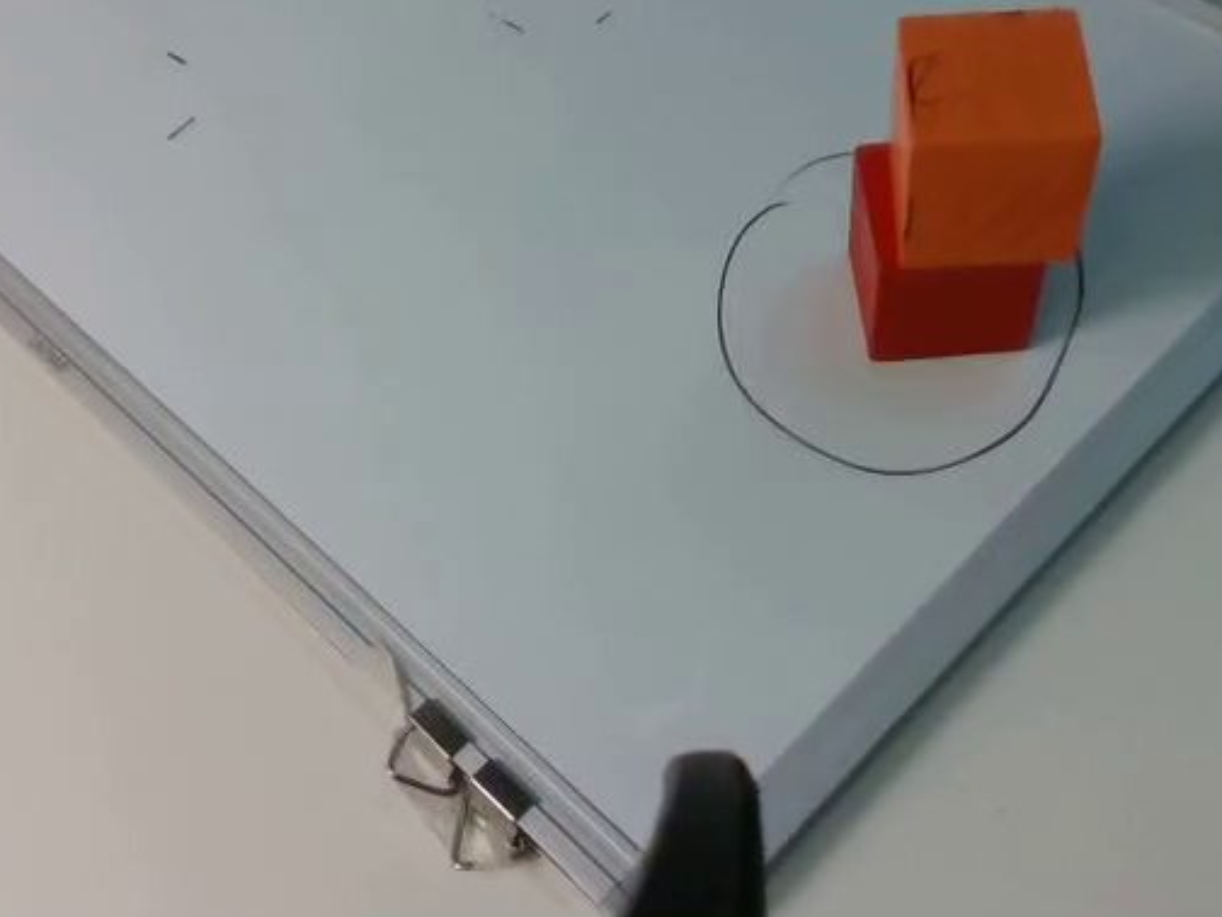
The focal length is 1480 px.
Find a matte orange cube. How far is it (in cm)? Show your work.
Pixel: (997, 132)
Endpoints: (991, 12), (1003, 264)
Size in pixels = √((1003 − 991)² + (264 − 12)²) = 252 px
Real size ≈ 7.1 cm
Depth = focal length × real size / size in pixels = 1480 × 7.1 / 252 = 41.7 cm
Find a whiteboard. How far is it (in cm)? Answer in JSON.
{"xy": [367, 139], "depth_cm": 56.9}
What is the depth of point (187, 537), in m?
0.478
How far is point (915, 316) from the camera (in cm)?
46.1
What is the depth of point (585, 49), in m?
0.585
